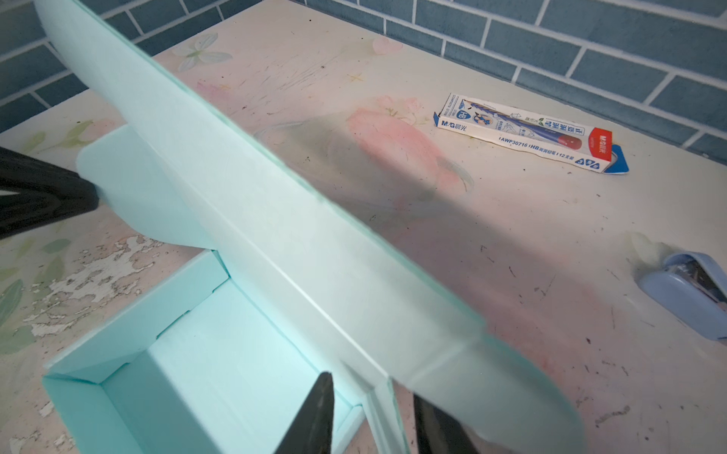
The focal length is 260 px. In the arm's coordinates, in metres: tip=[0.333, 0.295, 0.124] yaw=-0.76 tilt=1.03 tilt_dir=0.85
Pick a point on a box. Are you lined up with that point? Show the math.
Box: at (564, 140)
Where the gripper would land if it went straight down: (366, 383)
Error right in the image ≈ 0.212 m
Error up in the image ≈ 0.227 m
Image right, in the arm's axes = (cos(yaw), sin(yaw)) = (cos(-0.76), sin(-0.76)) = (0.725, -0.689)
Image up, in the arm's axes = (-sin(yaw), cos(yaw)) = (0.689, 0.725)
Move = error right × image right + error up × image up = 0.212 × (0.725, -0.689) + 0.227 × (0.689, 0.725) = (0.310, 0.019) m
Goal = tip + move = (0.333, 0.295) + (0.310, 0.019) = (0.643, 0.314) m
Length of the move = √(0.310² + 0.019²) = 0.311 m
Lined up (within 0.02 m)? 0.311 ≥ 0.02, so no
